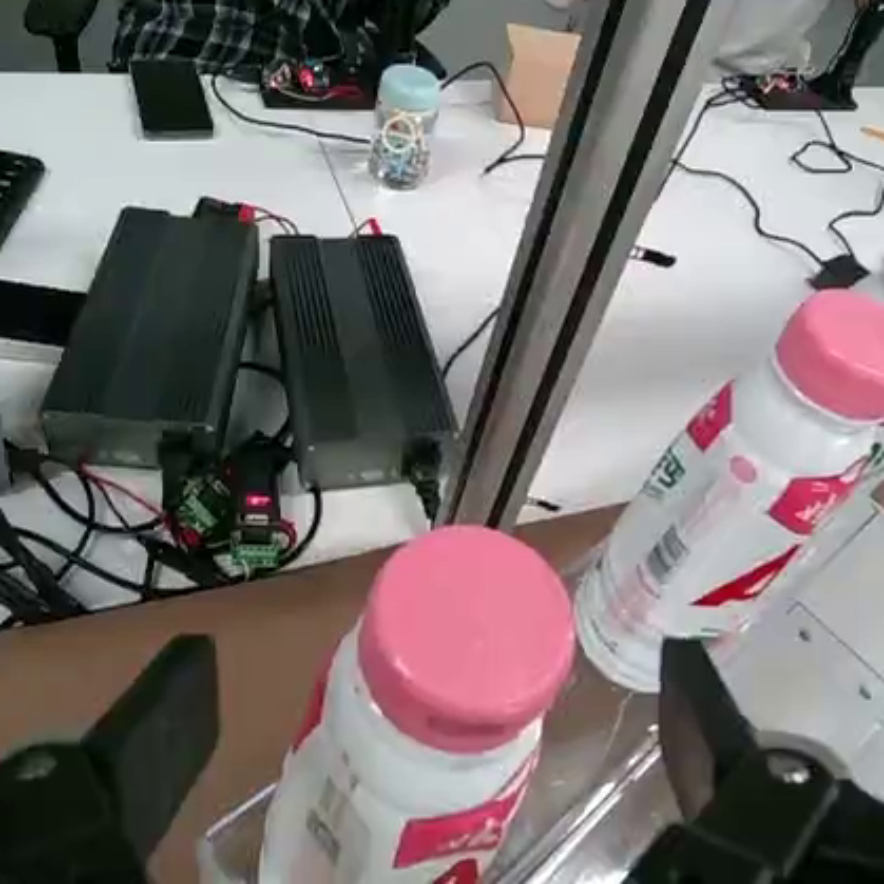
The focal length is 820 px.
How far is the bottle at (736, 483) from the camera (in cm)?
26.7
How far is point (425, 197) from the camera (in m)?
0.94
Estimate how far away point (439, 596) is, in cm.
14.9
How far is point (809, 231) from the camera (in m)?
1.09
